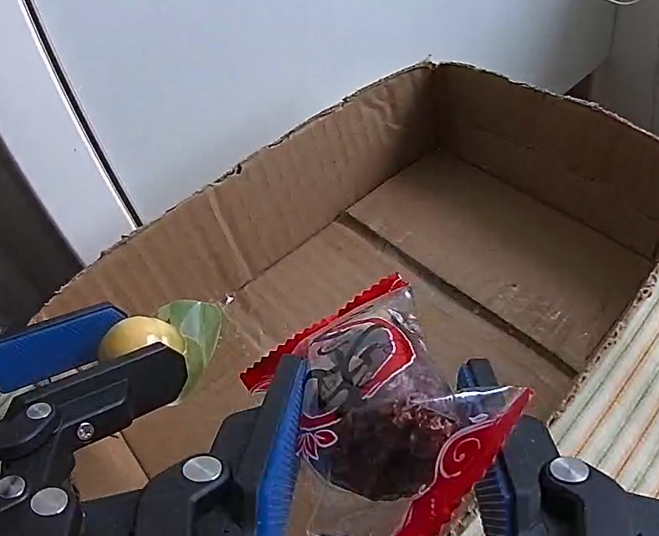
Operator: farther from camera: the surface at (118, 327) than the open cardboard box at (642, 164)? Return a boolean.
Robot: false
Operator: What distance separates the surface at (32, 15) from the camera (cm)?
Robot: about 18.8 cm
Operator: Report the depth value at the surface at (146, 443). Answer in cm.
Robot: about 20.9 cm
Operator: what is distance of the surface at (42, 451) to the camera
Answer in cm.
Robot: about 9.9 cm
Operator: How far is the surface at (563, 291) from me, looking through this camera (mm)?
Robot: about 220 mm
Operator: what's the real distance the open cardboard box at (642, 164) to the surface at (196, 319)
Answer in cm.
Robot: about 19.8 cm
